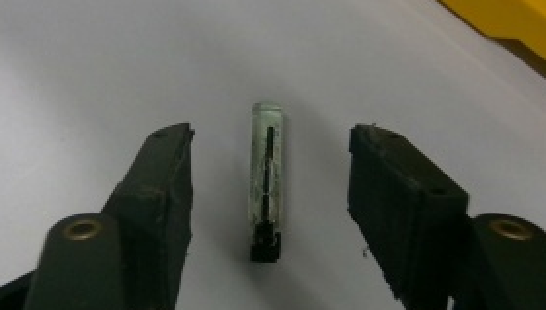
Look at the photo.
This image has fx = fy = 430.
Relative to the camera, point 498,63 sits at a depth of 170 millimeters.
Judging by eye, point 457,90 is 164 millimeters from the camera.
Point 455,223 has a depth from the camera of 75 millimeters.
The estimated depth of point 353,264 from the camera is 139 millimeters.
